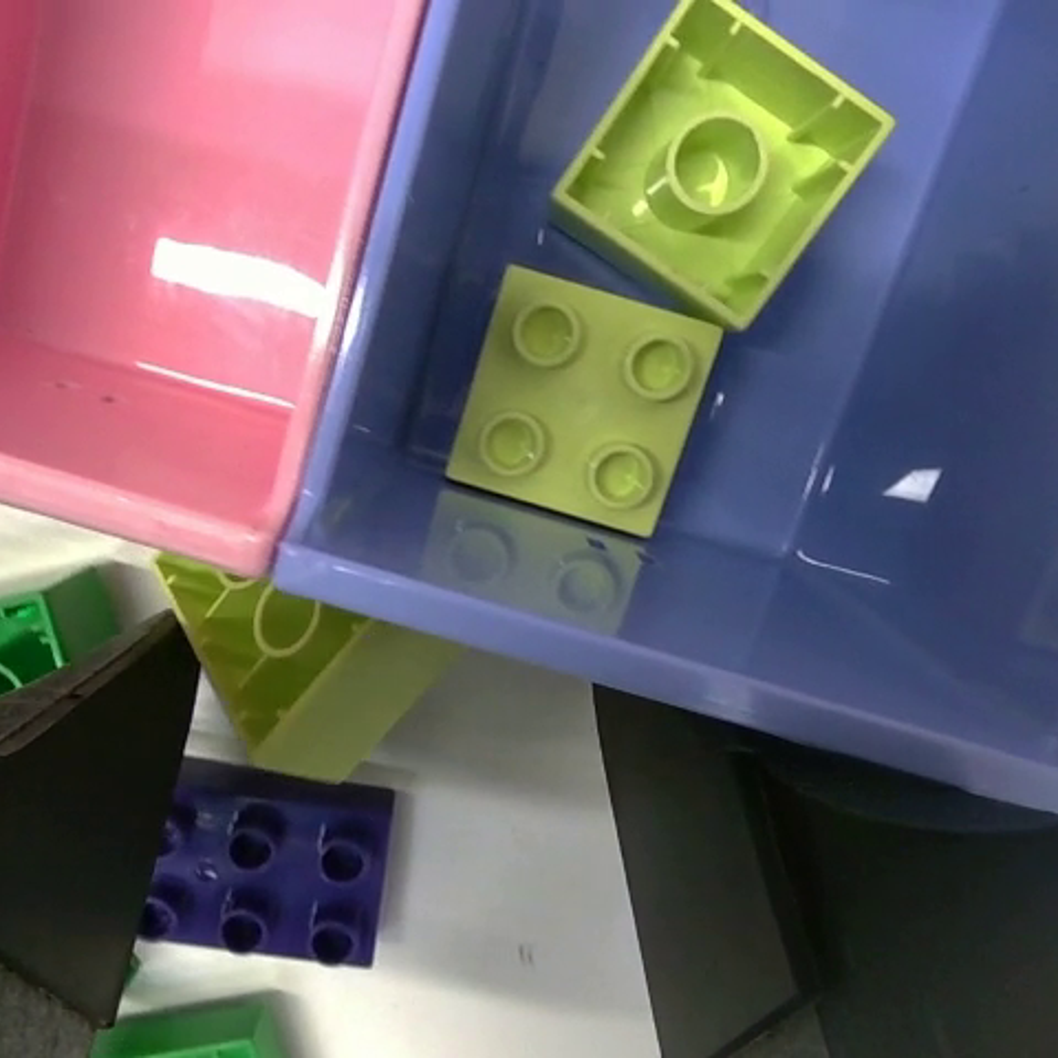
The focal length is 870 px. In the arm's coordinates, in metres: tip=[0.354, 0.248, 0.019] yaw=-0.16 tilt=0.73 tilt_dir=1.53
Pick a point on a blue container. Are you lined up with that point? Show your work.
Blue container: at (873, 574)
Where the gripper would land if lowered vertically: (391, 633)
Gap right in the picture ≈ 0.069 m
Gap up in the picture ≈ 0.017 m
Picture right, in the arm's axes = (cos(yaw), sin(yaw)) = (cos(-0.16), sin(-0.16)) = (0.987, -0.159)
Picture up, in the arm's axes = (-sin(yaw), cos(yaw)) = (0.159, 0.987)
Move = gap right * picture right + gap up * picture up = 0.069 * (0.987, -0.159) + 0.017 * (0.159, 0.987) = (0.071, 0.006) m
Goal = tip + move = (0.354, 0.248) + (0.071, 0.006) = (0.425, 0.254) m
Length of the move = sqrt(0.071^2 + 0.006^2) = 0.071 m
Lined up (within 0.02 m)? 0.071 >= 0.02, so no
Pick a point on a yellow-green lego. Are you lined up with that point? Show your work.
Yellow-green lego: at (589, 375)
Where the gripper would land if lowered vertically: (391, 633)
Gap right in the picture ≈ 0.030 m
Gap up in the picture ≈ 0.043 m
Picture right, in the arm's axes = (cos(yaw), sin(yaw)) = (cos(-0.16), sin(-0.16)) = (0.987, -0.159)
Picture up, in the arm's axes = (-sin(yaw), cos(yaw)) = (0.159, 0.987)
Move = gap right * picture right + gap up * picture up = 0.030 * (0.987, -0.159) + 0.043 * (0.159, 0.987) = (0.036, 0.038) m
Goal = tip + move = (0.354, 0.248) + (0.036, 0.038) = (0.390, 0.286) m
Length of the move = sqrt(0.036^2 + 0.038^2) = 0.052 m
Lined up (within 0.02 m)? 0.052 >= 0.02, so no
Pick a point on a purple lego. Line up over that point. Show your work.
Purple lego: at (270, 869)
Where the gripper would land if lowered vertically: (391, 633)
Gap right in the picture ≈ -0.021 m
Gap up in the picture ≈ -0.043 m
Picture right, in the arm's axes = (cos(yaw), sin(yaw)) = (cos(-0.16), sin(-0.16)) = (0.987, -0.159)
Picture up, in the arm's axes = (-sin(yaw), cos(yaw)) = (0.159, 0.987)
Move = gap right * picture right + gap up * picture up = -0.021 * (0.987, -0.159) + (-0.043) * (0.159, 0.987) = (-0.028, -0.039) m
Goal = tip + move = (0.354, 0.248) + (-0.028, -0.039) = (0.326, 0.209) m
Length of the move = sqrt((-0.028)^2 + (-0.039)^2) = 0.048 m
Lined up to begin with (within 0.02 m)? 0.048 >= 0.02, so no
